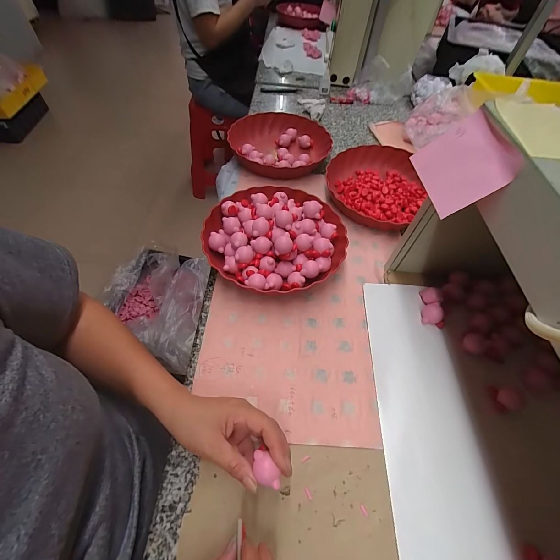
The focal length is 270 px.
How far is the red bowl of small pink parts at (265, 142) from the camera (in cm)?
67.2
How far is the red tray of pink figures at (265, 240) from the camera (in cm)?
47.7
